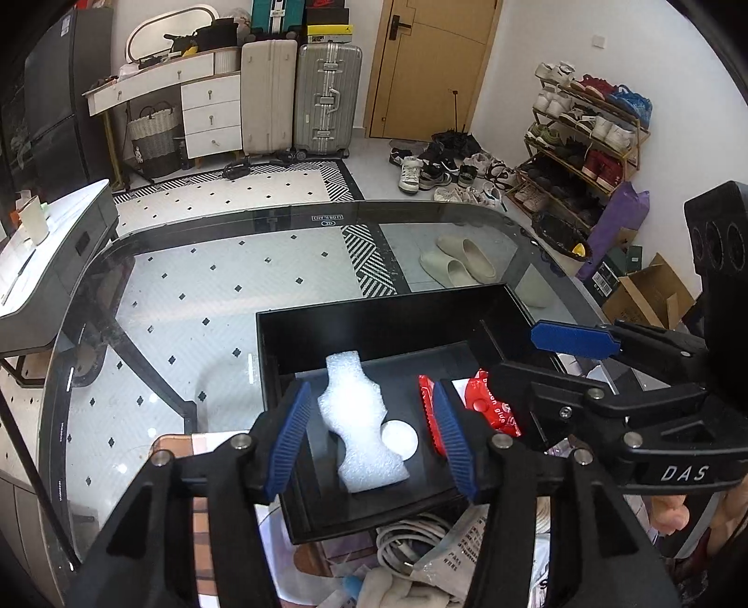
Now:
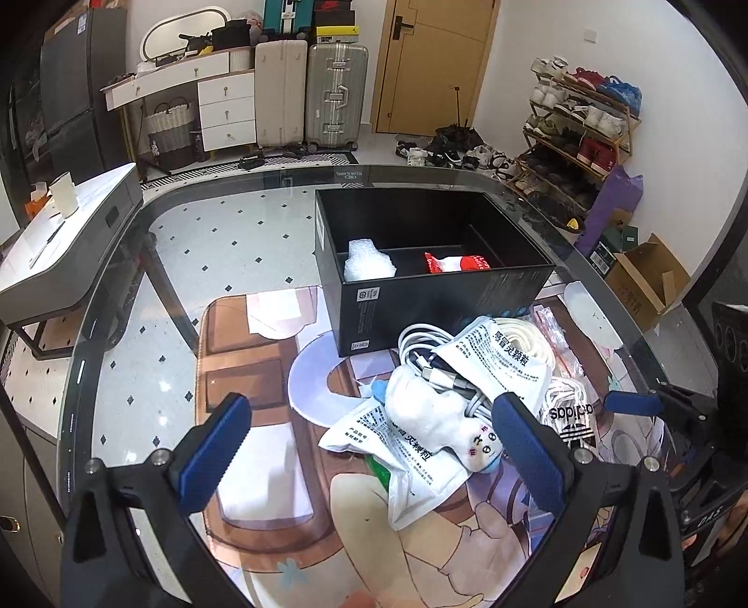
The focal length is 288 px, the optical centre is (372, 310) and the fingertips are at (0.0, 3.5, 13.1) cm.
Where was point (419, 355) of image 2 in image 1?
[401, 542]
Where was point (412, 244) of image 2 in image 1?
[408, 349]
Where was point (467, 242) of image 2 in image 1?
[475, 338]
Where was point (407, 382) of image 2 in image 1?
[382, 596]
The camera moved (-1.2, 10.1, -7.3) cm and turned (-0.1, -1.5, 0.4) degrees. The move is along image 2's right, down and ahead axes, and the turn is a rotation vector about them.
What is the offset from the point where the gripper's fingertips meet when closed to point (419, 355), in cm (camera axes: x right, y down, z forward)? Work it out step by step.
Same point in image 1: (401, 542)
Lens distortion: too large to triangulate
Estimated depth ~ 19.7 cm
Right of the camera = (x - centre x) * depth / focal length = (419 - 372) * 19.7 / 288 = 3.2 cm
Down from the camera = (y - centre y) * depth / focal length = (355 - 310) * 19.7 / 288 = 3.1 cm
Offset = (right, down, depth) - fingertips = (3.2, 3.1, 19.7) - (0.0, 3.5, 13.1) = (3.2, -0.4, 6.6) cm
Between the fingers? no
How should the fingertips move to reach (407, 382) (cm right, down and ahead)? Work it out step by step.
Same point in image 1: (382, 596)
Lens distortion: too large to triangulate
Estimated depth ~ 15.9 cm
Right of the camera = (x - centre x) * depth / focal length = (407 - 372) * 15.9 / 288 = 1.9 cm
Down from the camera = (y - centre y) * depth / focal length = (382 - 310) * 15.9 / 288 = 4.0 cm
Offset = (right, down, depth) - fingertips = (1.9, 4.0, 15.9) - (0.0, 3.5, 13.1) = (1.9, 0.5, 2.8) cm
Between the fingers? no
